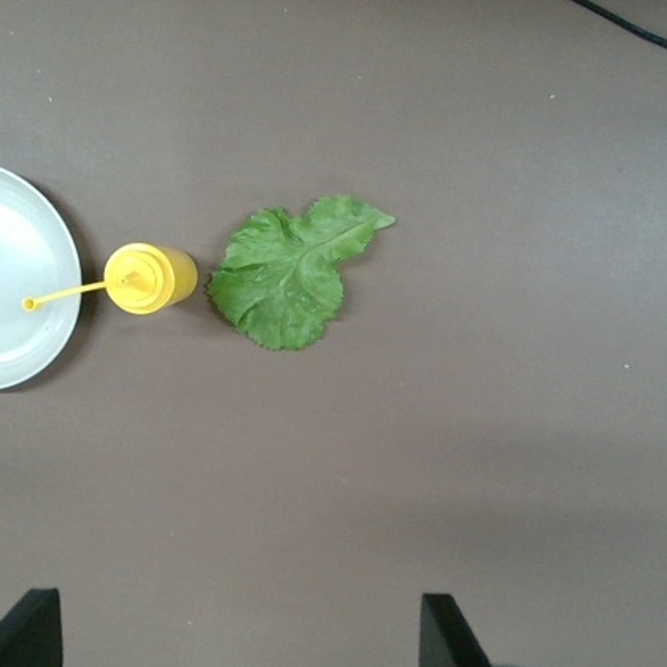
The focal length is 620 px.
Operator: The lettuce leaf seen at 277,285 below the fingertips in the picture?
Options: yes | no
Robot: no
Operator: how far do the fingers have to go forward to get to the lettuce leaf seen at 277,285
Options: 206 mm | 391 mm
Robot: 391 mm
